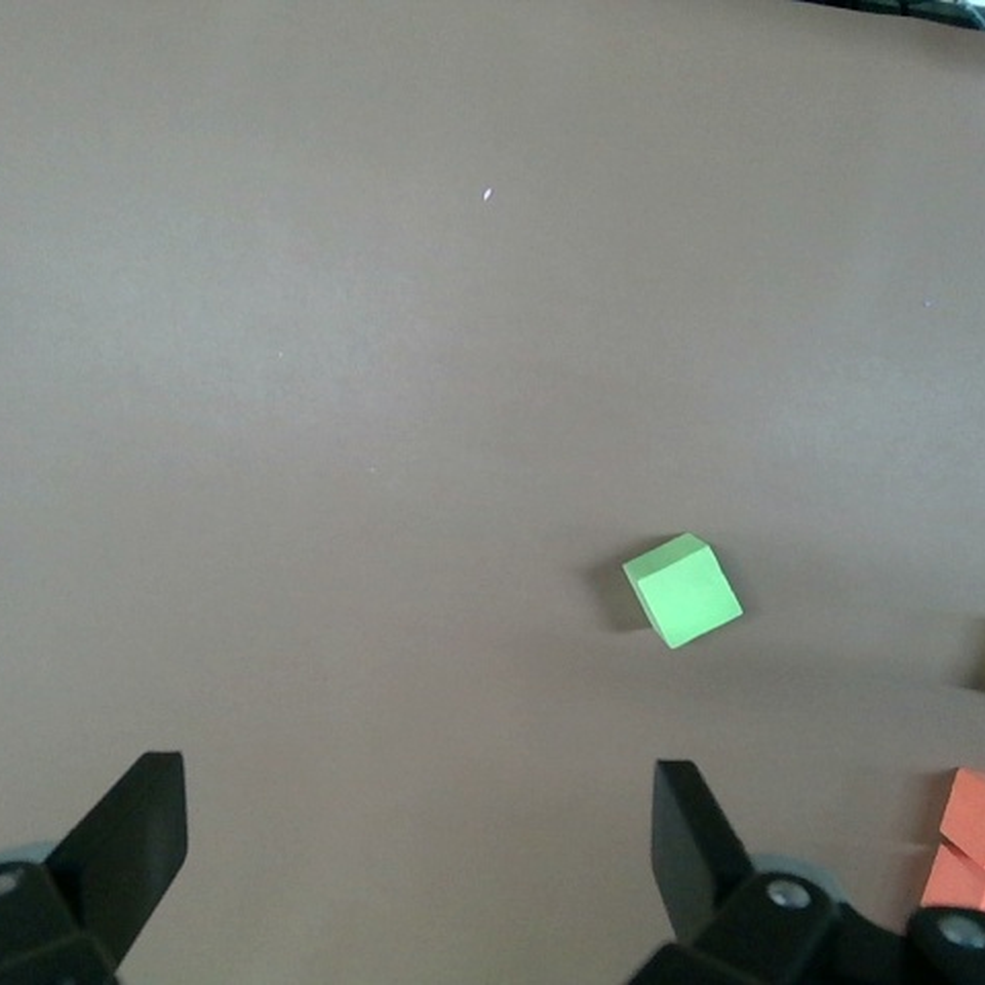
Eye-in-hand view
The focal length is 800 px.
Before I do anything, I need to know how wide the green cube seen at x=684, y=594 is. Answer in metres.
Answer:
~0.063 m
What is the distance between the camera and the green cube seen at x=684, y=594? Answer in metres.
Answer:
~0.595 m
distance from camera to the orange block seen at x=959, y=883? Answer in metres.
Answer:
~0.645 m
